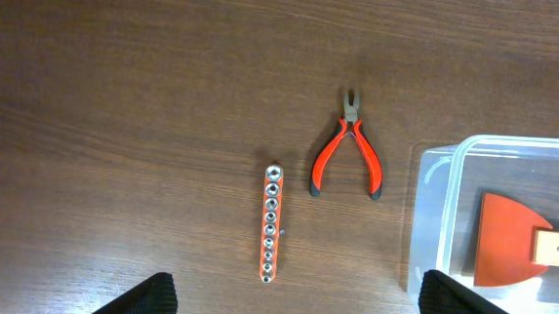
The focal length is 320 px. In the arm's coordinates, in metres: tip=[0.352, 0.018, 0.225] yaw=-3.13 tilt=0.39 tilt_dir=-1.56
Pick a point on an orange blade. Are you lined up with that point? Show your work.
Orange blade: at (510, 222)
Spot straight below the gripper: (299, 194)
Error right in the image ≈ 0.219 m
Error up in the image ≈ -0.028 m
Image right, in the arm's axes = (cos(yaw), sin(yaw)) = (cos(-3.13), sin(-3.13)) = (-1.000, -0.012)
Image up, in the arm's axes = (-sin(yaw), cos(yaw)) = (0.012, -1.000)
Move = error right * image right + error up * image up = 0.219 * (-1.000, -0.012) + (-0.028) * (0.012, -1.000) = (-0.219, 0.025) m
Goal = tip + move = (0.352, 0.018) + (-0.219, 0.025) = (0.133, 0.043) m
Length of the move = sqrt((-0.219)^2 + 0.025^2) = 0.220 m
Lined up (within 0.02 m)? 0.220 >= 0.02, so no
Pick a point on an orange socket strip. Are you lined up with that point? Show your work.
Orange socket strip: at (274, 179)
Spot straight below the gripper: (299, 194)
Error right in the image ≈ -0.024 m
Error up in the image ≈ 0.016 m
Image right, in the arm's axes = (cos(yaw), sin(yaw)) = (cos(-3.13), sin(-3.13)) = (-1.000, -0.012)
Image up, in the arm's axes = (-sin(yaw), cos(yaw)) = (0.012, -1.000)
Move = error right * image right + error up * image up = -0.024 * (-1.000, -0.012) + 0.016 * (0.012, -1.000) = (0.024, -0.016) m
Goal = tip + move = (0.352, 0.018) + (0.024, -0.016) = (0.376, 0.002) m
Length of the move = sqrt(0.024^2 + (-0.016)^2) = 0.029 m
Lined up (within 0.02 m)? 0.029 >= 0.02, so no
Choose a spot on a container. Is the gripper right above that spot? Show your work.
Container: at (549, 174)
Spot straight below the gripper: (299, 194)
Error right in the image ≈ 0.265 m
Error up in the image ≈ 0.023 m
Image right, in the arm's axes = (cos(yaw), sin(yaw)) = (cos(-3.13), sin(-3.13)) = (-1.000, -0.012)
Image up, in the arm's axes = (-sin(yaw), cos(yaw)) = (0.012, -1.000)
Move = error right * image right + error up * image up = 0.265 * (-1.000, -0.012) + 0.023 * (0.012, -1.000) = (-0.265, -0.026) m
Goal = tip + move = (0.352, 0.018) + (-0.265, -0.026) = (0.087, -0.008) m
Length of the move = sqrt((-0.265)^2 + (-0.026)^2) = 0.266 m
Lined up (within 0.02 m)? 0.266 >= 0.02, so no
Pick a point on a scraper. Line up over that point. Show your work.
Scraper: at (521, 247)
Spot straight below the gripper: (299, 194)
Error right in the image ≈ 0.229 m
Error up in the image ≈ -0.053 m
Image right, in the arm's axes = (cos(yaw), sin(yaw)) = (cos(-3.13), sin(-3.13)) = (-1.000, -0.012)
Image up, in the arm's axes = (-sin(yaw), cos(yaw)) = (0.012, -1.000)
Move = error right * image right + error up * image up = 0.229 * (-1.000, -0.012) + (-0.053) * (0.012, -1.000) = (-0.230, 0.050) m
Goal = tip + move = (0.352, 0.018) + (-0.230, 0.050) = (0.122, 0.068) m
Length of the move = sqrt((-0.230)^2 + 0.050^2) = 0.235 m
Lined up before the move (within 0.02 m)? 0.235 >= 0.02, so no
